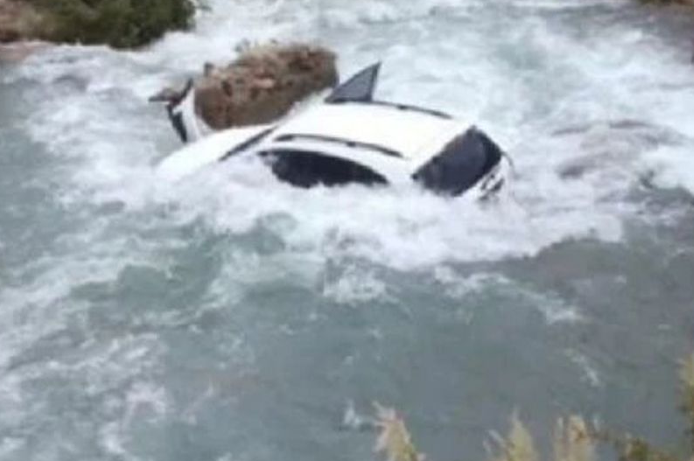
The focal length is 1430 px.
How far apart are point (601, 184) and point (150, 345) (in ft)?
19.3

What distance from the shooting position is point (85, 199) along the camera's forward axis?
15401mm

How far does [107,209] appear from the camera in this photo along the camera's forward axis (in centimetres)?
1505

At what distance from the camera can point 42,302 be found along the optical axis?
502 inches

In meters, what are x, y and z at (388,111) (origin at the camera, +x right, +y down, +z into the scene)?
(0.43, -1.26, 15.19)

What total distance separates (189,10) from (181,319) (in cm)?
1365

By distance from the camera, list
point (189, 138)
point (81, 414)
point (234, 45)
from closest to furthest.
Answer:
point (81, 414) < point (189, 138) < point (234, 45)

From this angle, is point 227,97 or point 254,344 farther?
point 227,97

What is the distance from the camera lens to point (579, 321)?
1230cm

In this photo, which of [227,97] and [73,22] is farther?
[73,22]

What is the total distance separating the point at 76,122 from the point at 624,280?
27.0ft

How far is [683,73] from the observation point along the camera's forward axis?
2057 cm

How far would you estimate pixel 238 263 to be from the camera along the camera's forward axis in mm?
13470

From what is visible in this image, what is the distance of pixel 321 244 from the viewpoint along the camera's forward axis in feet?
44.9

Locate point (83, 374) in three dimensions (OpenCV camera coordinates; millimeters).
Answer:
(-2099, 1154, 11359)

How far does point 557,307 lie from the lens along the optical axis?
12561mm

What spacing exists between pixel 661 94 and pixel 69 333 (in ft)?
33.1

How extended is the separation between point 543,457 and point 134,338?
3.76 m

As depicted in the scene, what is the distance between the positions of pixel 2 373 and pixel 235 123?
7.11m

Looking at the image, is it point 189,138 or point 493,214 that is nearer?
point 493,214

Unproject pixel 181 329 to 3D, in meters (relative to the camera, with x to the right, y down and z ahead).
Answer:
(-1.41, 0.84, 12.20)

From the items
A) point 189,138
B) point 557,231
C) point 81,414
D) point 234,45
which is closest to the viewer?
point 81,414

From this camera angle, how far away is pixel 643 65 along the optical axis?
69.4ft
